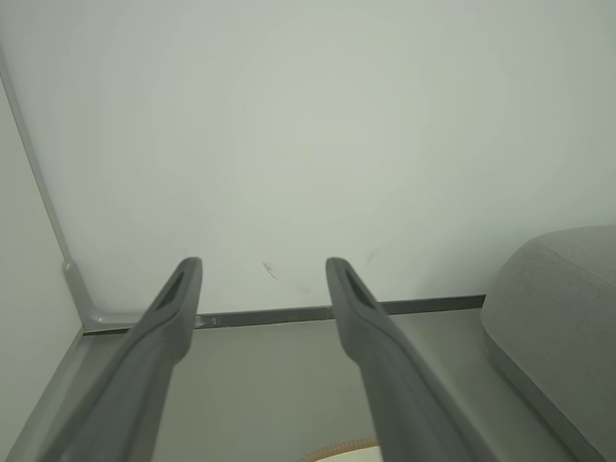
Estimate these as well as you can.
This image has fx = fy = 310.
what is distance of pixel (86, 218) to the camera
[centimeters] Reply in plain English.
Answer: The depth of pixel (86, 218) is 69.4 centimeters.
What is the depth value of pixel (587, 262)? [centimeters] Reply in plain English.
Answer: In camera coordinates, pixel (587, 262) has a depth of 56.6 centimeters.
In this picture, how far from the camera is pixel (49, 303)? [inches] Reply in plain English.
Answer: From the lens, pixel (49, 303) is about 24.5 inches away.
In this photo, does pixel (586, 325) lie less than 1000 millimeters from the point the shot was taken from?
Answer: Yep.
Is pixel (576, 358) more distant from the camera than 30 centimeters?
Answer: Yep.
